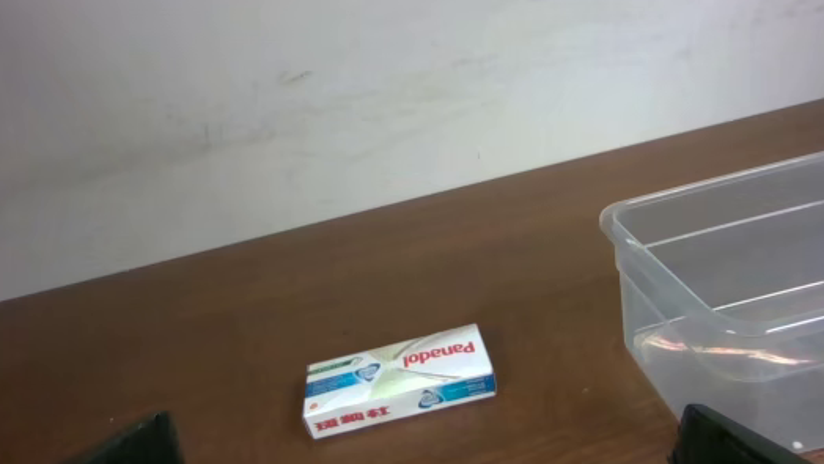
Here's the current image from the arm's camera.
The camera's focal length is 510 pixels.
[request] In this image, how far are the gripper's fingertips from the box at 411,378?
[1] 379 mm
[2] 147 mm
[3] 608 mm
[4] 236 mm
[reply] 4
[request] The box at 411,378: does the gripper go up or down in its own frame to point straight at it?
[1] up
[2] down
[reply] 2
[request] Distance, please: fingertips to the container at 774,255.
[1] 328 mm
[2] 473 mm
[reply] 1
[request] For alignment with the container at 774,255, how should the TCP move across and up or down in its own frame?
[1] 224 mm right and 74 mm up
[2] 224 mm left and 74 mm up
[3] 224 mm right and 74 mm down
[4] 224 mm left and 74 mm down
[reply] 3
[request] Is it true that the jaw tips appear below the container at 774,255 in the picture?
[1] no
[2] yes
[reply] 2
